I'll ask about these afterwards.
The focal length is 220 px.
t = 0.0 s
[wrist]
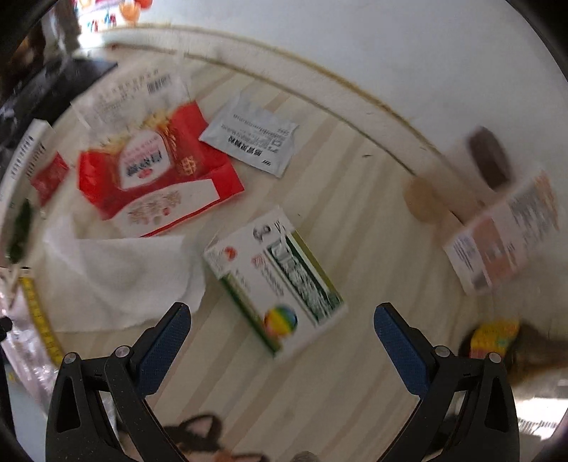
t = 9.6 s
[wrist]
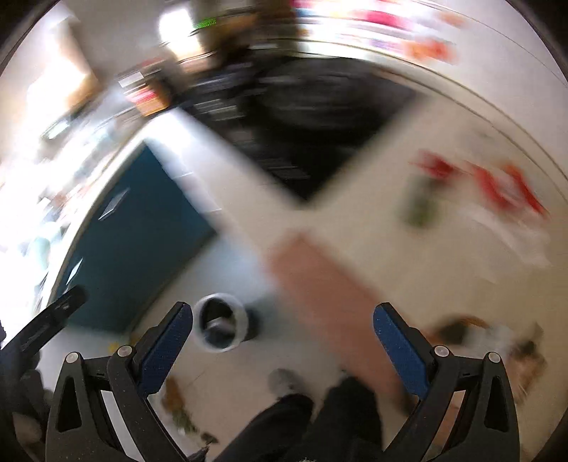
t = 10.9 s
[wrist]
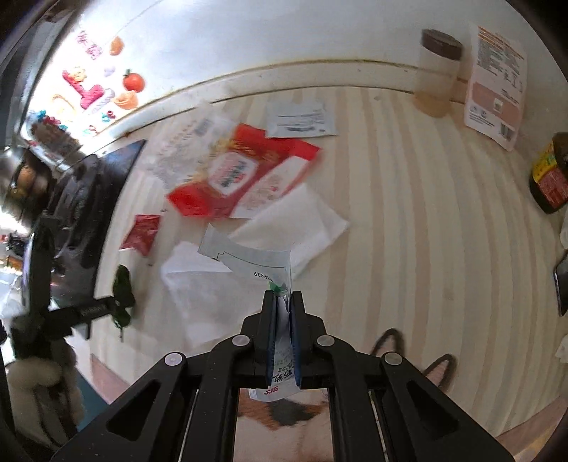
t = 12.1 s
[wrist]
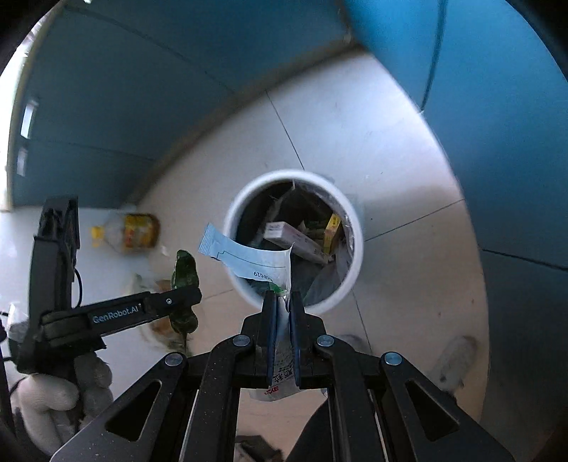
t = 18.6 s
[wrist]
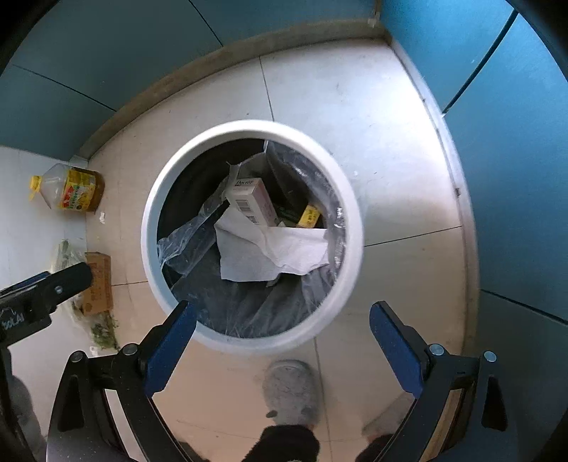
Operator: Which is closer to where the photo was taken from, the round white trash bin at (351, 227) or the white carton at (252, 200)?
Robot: round white trash bin
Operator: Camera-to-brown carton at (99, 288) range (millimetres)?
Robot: 565
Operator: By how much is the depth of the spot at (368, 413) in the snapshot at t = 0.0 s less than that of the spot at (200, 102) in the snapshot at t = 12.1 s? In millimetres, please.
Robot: 365
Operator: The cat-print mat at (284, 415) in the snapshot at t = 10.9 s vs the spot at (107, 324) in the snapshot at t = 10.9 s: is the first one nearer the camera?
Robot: yes
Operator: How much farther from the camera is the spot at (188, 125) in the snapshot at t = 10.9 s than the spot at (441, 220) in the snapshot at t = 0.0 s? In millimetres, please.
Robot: 62
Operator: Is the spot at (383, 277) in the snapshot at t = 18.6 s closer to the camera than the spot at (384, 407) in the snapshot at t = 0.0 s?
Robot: no
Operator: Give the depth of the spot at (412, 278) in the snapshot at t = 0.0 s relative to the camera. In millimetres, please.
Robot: 236
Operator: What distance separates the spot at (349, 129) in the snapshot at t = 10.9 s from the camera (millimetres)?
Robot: 251
